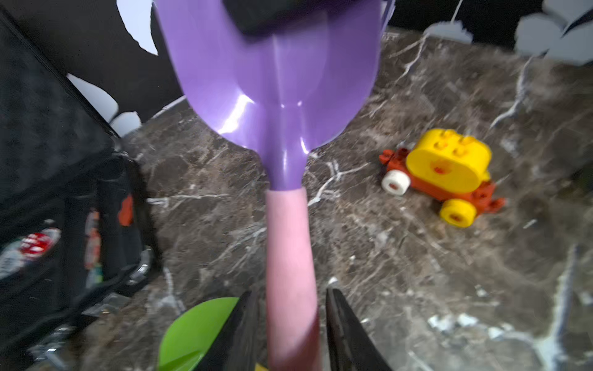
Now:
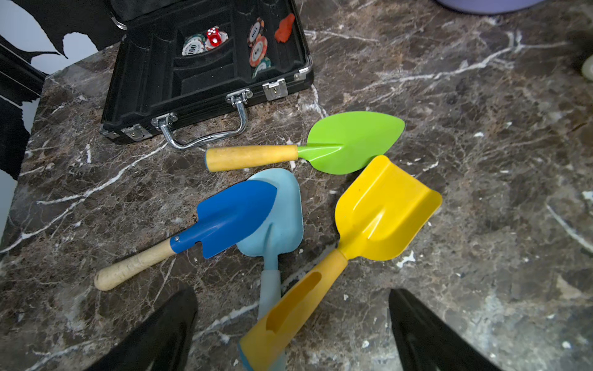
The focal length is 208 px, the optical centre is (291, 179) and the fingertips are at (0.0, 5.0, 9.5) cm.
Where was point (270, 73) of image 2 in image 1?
[93, 292]
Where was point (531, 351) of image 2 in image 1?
out of view
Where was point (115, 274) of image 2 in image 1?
out of view
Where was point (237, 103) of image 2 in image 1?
[46, 353]
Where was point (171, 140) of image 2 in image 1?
out of view
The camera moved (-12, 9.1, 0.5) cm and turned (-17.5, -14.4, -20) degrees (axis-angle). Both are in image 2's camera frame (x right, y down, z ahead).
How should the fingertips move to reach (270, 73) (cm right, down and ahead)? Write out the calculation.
In image 1: (93, 292)
Lens distortion: small
Corrected for the turn = (93, 292) rotated by (17.5, 14.4, 20) degrees = (172, 160)
Disparity in x = 172 - 270 = -98 px
Pixels from centre = 172 - 291 = -119 px
Depth = (focal length × move right - pixels from centre × move ahead) / disparity = (208 × (-12) - (-119) × 0.5) / (-98) = (-2496 - (-59.5)) / (-98) = -2436.5 / (-98) = 24.9 cm
Right of the camera ≈ -2.5 cm
Down from the camera ≈ -11.9 cm
Offset = (right, down, depth) - fingertips = (-2.5, -11.9, 24.9) - (0.0, 5.0, 9.5) = (-2.5, -16.9, 15.4) cm
Between the fingers? no
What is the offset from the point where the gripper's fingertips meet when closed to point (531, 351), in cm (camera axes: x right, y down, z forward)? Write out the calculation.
In image 1: out of view, so can't triangulate
Depth ≈ 14.8 cm
Right of the camera ≈ 17.1 cm
Down from the camera ≈ 11.5 cm
Offset = (right, down, depth) - fingertips = (17.1, 11.5, 14.8) - (0.0, 5.0, 9.5) = (17.1, 6.5, 5.3) cm
Between the fingers? no
